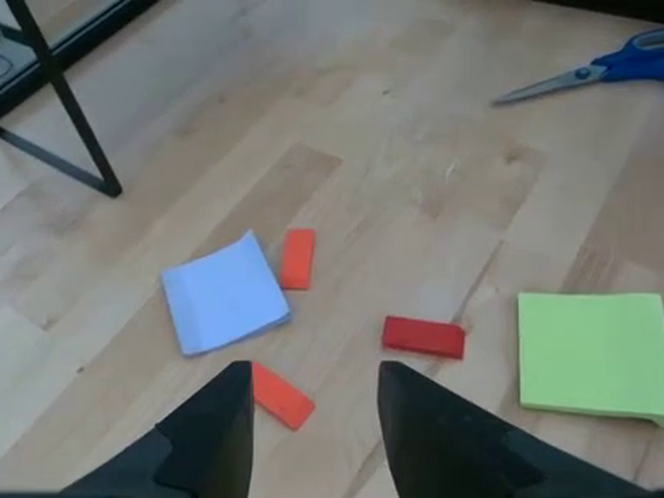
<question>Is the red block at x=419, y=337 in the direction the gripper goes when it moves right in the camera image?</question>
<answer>yes</answer>
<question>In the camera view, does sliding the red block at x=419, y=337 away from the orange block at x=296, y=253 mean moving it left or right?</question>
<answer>right</answer>
